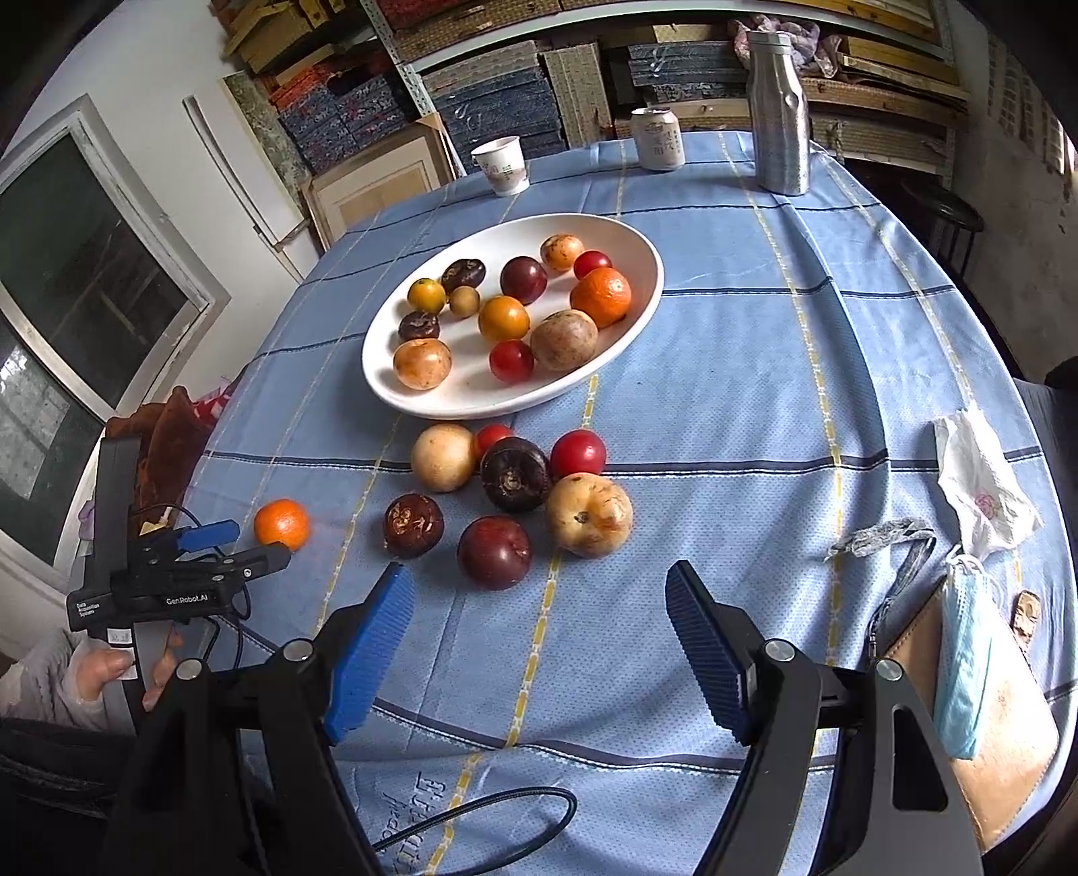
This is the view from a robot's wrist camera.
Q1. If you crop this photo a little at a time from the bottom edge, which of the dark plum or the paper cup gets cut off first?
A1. the dark plum

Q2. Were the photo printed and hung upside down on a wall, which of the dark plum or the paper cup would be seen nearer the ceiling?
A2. the dark plum

